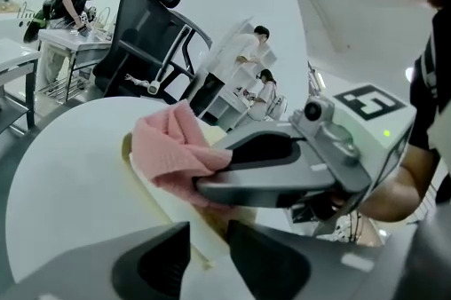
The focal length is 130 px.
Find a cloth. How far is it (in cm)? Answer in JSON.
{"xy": [171, 152], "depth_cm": 9.6}
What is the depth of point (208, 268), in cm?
12.3
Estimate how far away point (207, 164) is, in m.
0.106
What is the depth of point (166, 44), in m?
0.944
